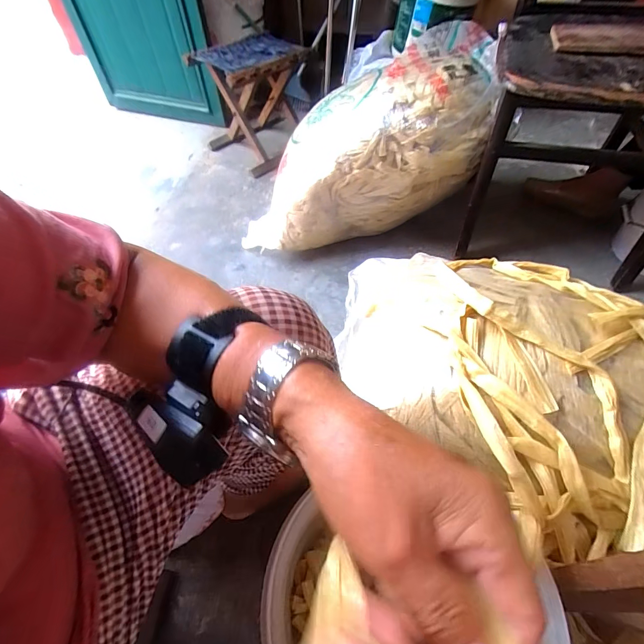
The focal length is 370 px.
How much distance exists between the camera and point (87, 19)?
1.317 m

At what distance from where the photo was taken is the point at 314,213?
2.853 ft

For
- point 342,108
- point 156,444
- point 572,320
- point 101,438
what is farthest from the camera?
point 342,108

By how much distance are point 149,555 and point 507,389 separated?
416mm

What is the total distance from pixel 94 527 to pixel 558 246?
45.14 inches

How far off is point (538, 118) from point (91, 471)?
5.728ft

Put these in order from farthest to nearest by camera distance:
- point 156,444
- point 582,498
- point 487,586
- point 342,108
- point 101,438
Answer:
point 342,108, point 582,498, point 101,438, point 156,444, point 487,586

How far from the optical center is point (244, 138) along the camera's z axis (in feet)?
4.186

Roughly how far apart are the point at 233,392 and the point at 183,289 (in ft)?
0.283

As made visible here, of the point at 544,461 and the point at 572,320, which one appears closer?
the point at 544,461

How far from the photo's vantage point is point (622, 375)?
0.484 meters

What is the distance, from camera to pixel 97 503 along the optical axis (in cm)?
28.5

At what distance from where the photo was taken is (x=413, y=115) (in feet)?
2.458

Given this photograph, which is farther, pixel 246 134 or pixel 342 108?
pixel 246 134

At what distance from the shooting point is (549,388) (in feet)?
1.543

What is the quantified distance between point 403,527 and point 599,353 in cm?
48.1

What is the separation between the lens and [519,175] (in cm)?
127.0

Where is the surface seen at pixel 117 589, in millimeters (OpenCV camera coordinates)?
(-148, 194, 270)

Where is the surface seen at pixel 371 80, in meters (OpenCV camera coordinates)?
(0.106, -0.521, 0.811)

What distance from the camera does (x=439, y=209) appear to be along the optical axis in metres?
1.085

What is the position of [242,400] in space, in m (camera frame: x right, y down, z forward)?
(-0.042, 0.041, 0.196)

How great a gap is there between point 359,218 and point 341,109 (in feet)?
0.793
